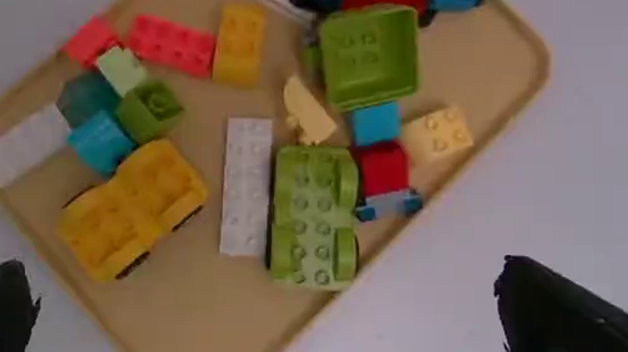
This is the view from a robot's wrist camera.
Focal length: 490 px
Prompt: In this wrist-cam shot, is the long white brick @ (248, 187) on the left or the right side of the fingers? Tell me briefly.
Response: Left for the long white brick @ (248, 187).

Prompt: What's the forward offset of the pale yellow brick @ (437, 133) from the fingertips along the tool axis? Tell me briefly.
Response: 0.235 metres along the approach axis.

Prompt: How far in front of the end effector tip, along its axis, is the long white brick @ (248, 187)? Tell me briefly.
Response: Close to 0.215 metres.

Prompt: The pale yellow brick @ (437, 133), left of the hand or right of it? Tell me briefly.
Response: Right for the pale yellow brick @ (437, 133).

